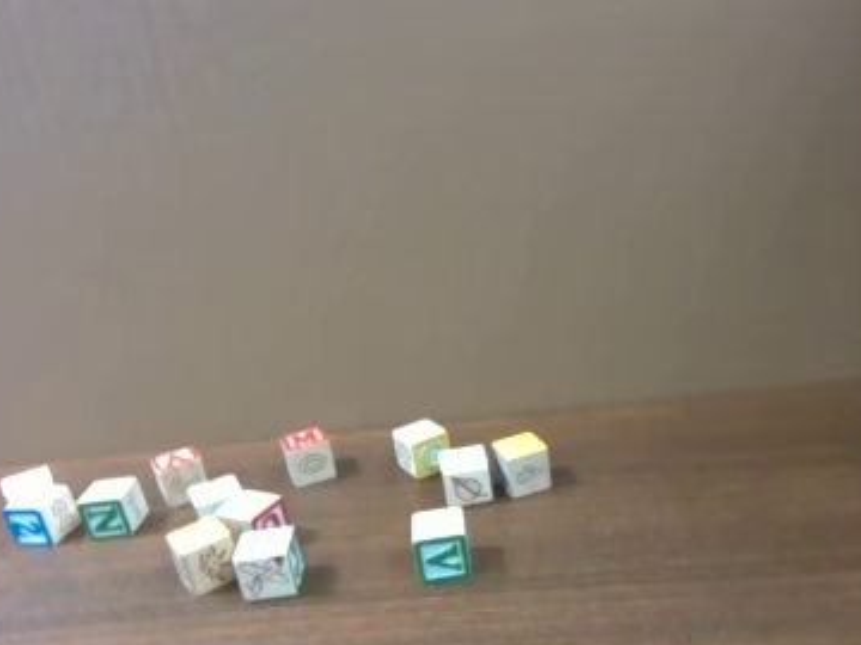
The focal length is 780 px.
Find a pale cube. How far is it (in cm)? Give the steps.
Position in the image: (269, 557)
Edge pixels: (265, 531), (273, 598)
Size in the image = √((273 − 265)² + (598 − 531)²) = 67 px
Actual size ≈ 3.8 cm
Distance from the camera = focal length × actual size / size in the image = 780 × 3.8 / 67 = 44.2 cm
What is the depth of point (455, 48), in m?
0.526
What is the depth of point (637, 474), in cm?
53.4
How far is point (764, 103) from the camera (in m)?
0.549
